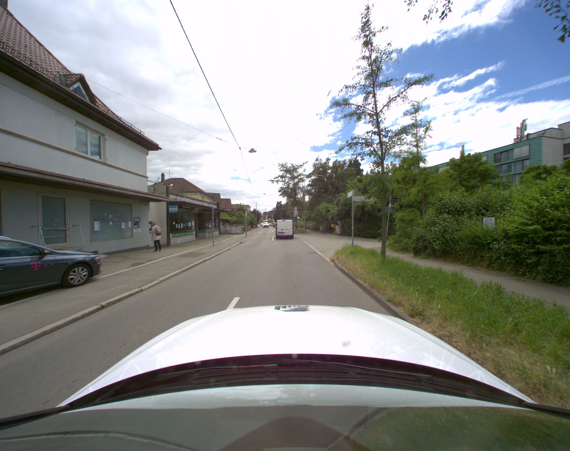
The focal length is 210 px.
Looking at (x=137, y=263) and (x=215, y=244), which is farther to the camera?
(x=215, y=244)

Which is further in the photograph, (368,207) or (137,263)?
(368,207)

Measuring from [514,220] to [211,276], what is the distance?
873 cm

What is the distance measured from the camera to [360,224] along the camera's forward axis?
2448 centimetres

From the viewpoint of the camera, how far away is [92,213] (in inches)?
383

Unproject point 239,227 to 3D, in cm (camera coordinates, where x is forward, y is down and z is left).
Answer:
(3248, 50, 753)

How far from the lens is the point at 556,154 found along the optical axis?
43.6 m

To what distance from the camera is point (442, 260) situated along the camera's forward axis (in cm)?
849

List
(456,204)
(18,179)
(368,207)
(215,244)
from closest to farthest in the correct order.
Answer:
(18,179)
(456,204)
(215,244)
(368,207)

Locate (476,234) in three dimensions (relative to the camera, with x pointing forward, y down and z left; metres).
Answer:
(6.98, 0.32, -6.13)

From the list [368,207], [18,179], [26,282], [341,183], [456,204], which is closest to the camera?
[26,282]

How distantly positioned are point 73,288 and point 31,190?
14.9 ft

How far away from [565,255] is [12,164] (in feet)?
50.4

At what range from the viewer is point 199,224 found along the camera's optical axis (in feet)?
94.5

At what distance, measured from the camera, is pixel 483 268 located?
22.0 feet

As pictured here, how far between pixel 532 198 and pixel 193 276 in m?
9.80

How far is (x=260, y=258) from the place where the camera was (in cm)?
1003

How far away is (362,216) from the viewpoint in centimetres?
2408

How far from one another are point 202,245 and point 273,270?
11.5 meters

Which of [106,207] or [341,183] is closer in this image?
[106,207]

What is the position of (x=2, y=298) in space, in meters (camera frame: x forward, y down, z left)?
(4.40, 1.51, 5.91)

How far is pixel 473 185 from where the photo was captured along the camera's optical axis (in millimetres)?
21304

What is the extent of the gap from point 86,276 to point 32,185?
406 centimetres
